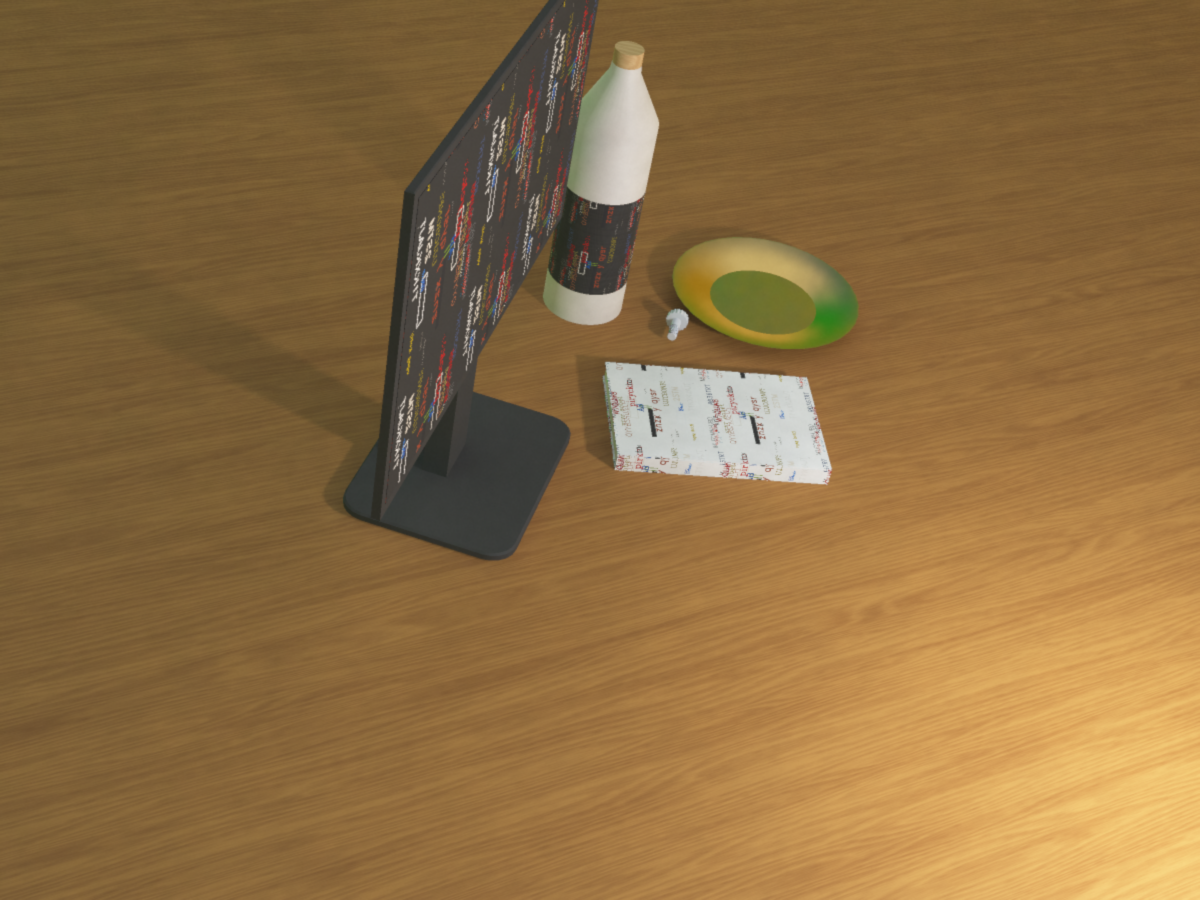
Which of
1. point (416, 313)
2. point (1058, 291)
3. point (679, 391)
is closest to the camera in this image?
point (416, 313)

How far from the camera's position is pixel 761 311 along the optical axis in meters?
1.980

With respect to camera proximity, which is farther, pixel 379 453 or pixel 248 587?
pixel 248 587

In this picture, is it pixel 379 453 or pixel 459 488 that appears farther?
pixel 459 488

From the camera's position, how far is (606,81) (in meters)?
1.761

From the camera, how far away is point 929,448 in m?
1.843

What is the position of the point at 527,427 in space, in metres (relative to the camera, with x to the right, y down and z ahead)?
(-0.072, -0.022, 1.749)

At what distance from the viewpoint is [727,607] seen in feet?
5.293

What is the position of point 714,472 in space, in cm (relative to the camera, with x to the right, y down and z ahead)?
(11.4, 2.2, 174.9)

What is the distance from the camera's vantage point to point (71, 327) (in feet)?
5.807

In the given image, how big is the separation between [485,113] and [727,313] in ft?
2.207

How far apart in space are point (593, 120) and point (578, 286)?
0.195m

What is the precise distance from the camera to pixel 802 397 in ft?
6.050

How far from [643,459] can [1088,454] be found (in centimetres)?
50.3

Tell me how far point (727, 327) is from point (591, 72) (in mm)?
582

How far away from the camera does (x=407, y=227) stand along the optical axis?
123.4 cm

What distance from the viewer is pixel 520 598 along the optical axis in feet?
5.183
